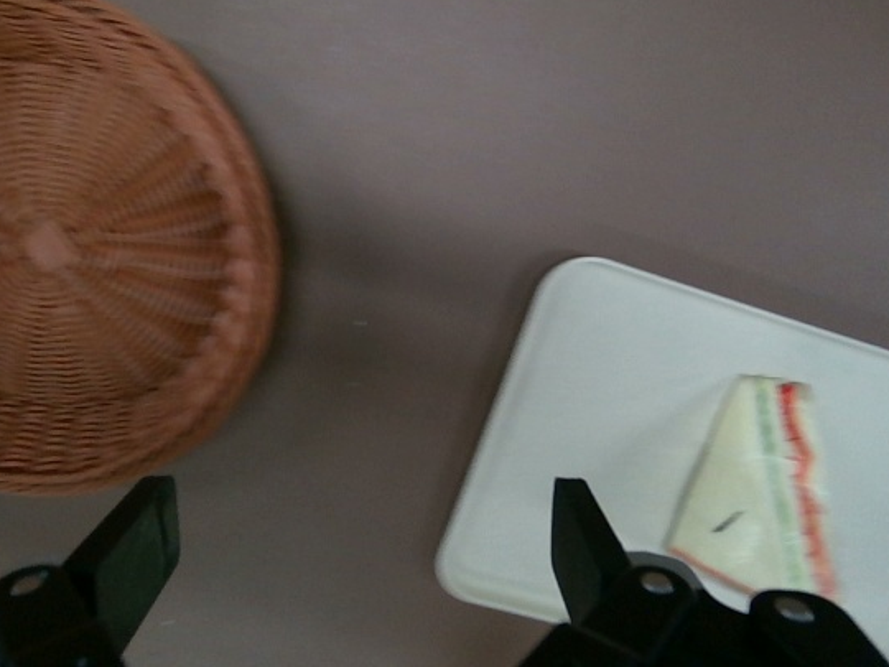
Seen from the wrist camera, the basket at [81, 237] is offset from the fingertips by nineteen centimetres left.
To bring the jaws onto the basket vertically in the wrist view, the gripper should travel four centimetres up.
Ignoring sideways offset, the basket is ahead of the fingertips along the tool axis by twenty-three centimetres.
